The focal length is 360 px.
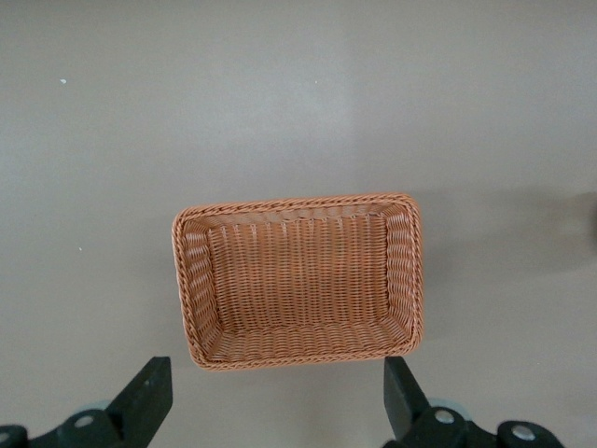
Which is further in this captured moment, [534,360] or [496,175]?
[534,360]

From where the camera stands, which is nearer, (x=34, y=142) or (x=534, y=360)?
(x=34, y=142)

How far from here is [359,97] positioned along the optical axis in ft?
1.735

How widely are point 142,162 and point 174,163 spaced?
0.048m

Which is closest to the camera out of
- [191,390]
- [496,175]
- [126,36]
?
[126,36]

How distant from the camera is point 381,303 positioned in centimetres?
58.1

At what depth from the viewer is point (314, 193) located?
1.805ft

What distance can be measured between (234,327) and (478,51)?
55.8 cm

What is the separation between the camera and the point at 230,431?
608 mm

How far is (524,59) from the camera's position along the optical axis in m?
0.528

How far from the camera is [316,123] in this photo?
532mm

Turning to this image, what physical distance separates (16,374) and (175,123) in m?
0.478

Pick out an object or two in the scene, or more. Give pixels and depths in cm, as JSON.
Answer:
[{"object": "brown basket", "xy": [298, 351], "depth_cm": 54.3}]

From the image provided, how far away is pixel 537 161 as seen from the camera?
0.554 m

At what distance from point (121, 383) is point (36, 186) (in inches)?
13.19

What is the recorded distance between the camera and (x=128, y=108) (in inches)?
20.41

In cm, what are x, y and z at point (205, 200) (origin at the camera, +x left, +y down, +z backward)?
(14.4, -4.2, -54.5)

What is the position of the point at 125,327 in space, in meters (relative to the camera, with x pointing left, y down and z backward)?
(0.279, 0.157, -0.571)
